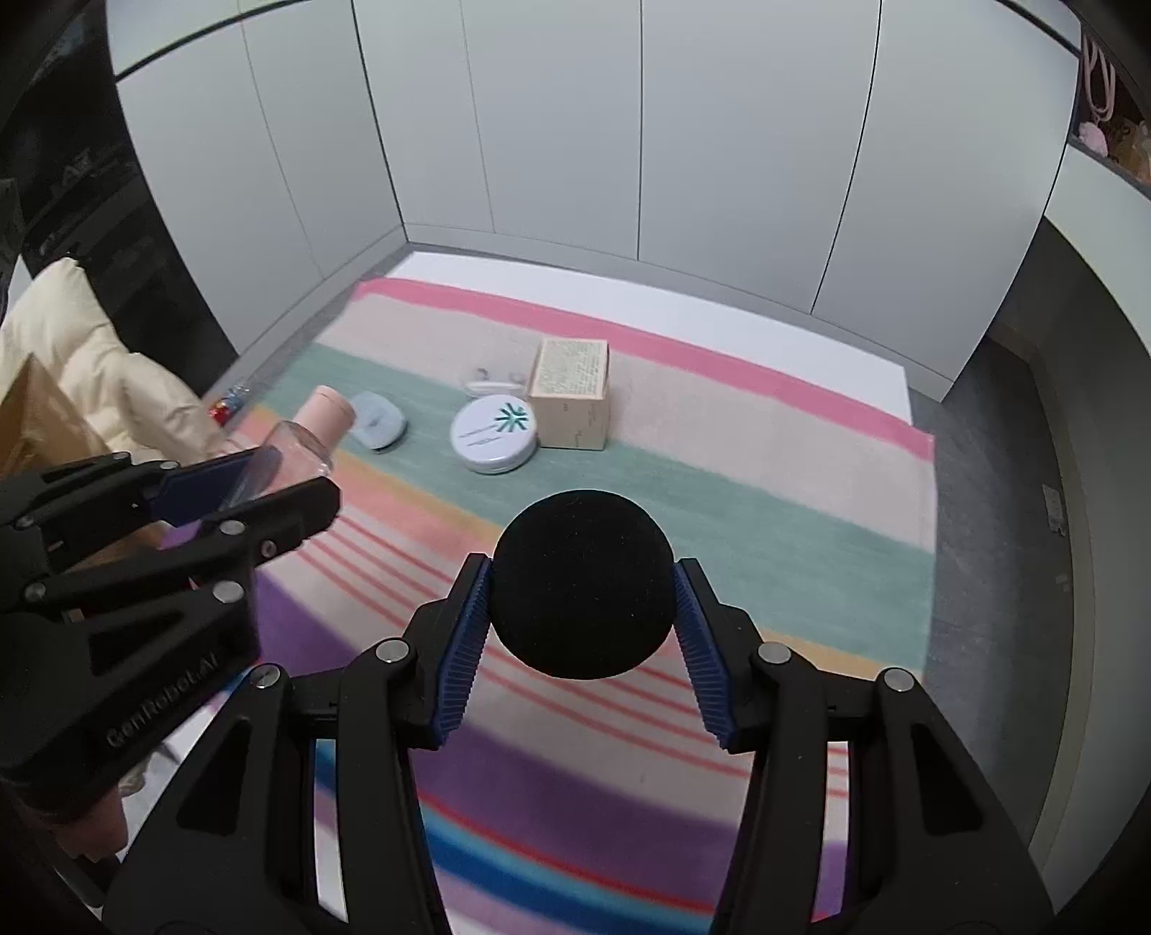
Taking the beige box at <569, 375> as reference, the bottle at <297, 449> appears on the left side in the photo.
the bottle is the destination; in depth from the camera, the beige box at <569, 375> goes closer
